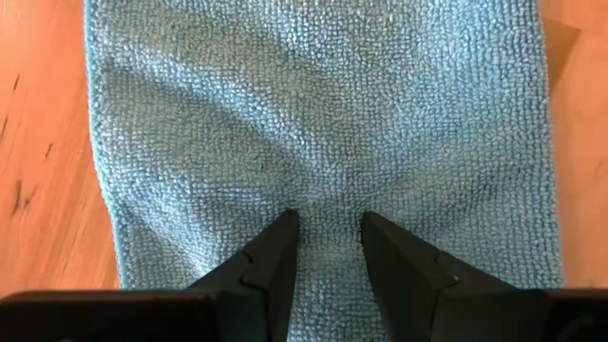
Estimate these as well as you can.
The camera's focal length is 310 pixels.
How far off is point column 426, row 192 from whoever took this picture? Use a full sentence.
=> The range from the camera to point column 426, row 192 is 10.0 cm.
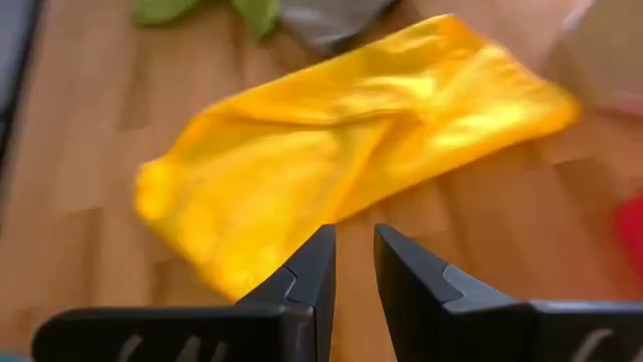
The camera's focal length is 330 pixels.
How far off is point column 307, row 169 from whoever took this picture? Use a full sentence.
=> The range from the camera to point column 307, row 169 is 23.8 cm.
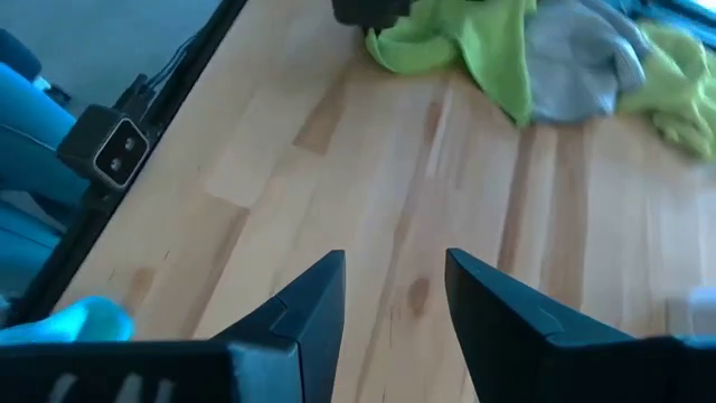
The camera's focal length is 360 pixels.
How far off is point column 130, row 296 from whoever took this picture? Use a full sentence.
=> The range from the camera to point column 130, row 296 is 25.3 cm.
